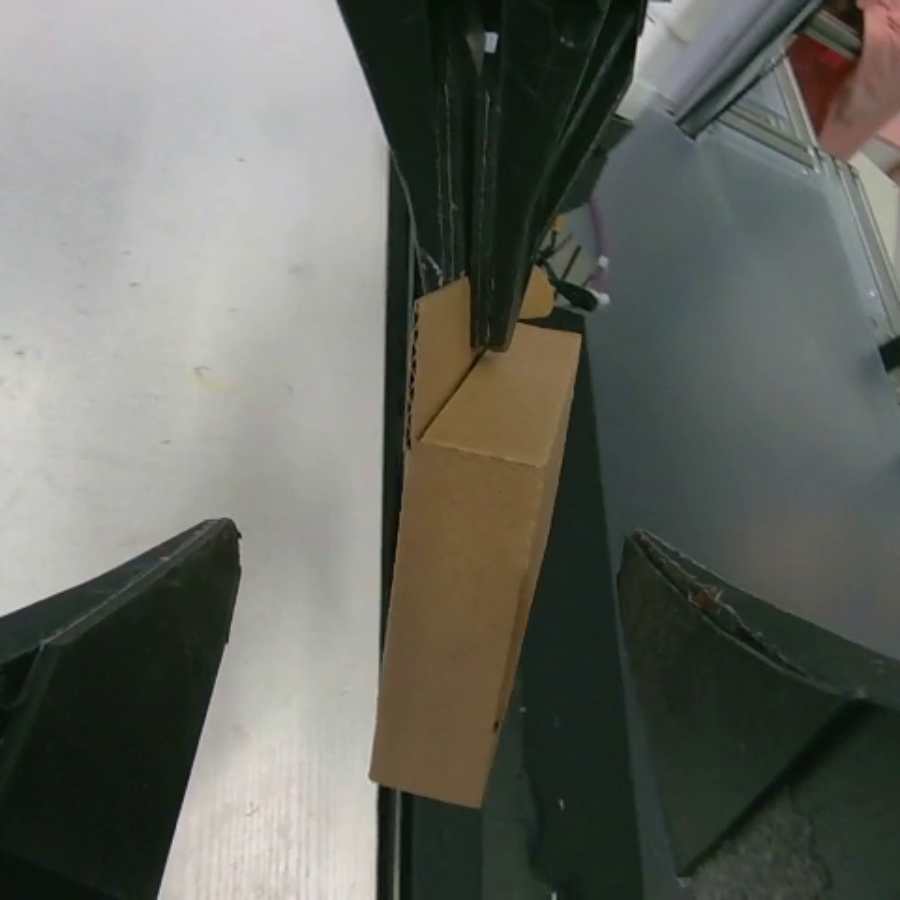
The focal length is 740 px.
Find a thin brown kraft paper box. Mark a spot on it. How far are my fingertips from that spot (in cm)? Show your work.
Where the fingertips would meet: pixel (425, 543), depth ≈ 14.9 cm
Thin brown kraft paper box: pixel (484, 467), depth ≈ 13.6 cm
Ahead = object depth − fingertip depth = 13.6 − 14.9 = -1.3 cm
Right of the fingertips ≈ 1.1 cm
Down from the fingertips ≈ -1.5 cm
Straight-line distance = √(ahead² + right² + down²) = √((-1.3)² + 1.1² + (-1.5)²) = 2.3 cm
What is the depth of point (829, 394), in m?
0.670
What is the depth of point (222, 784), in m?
0.319
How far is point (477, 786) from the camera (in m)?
0.161
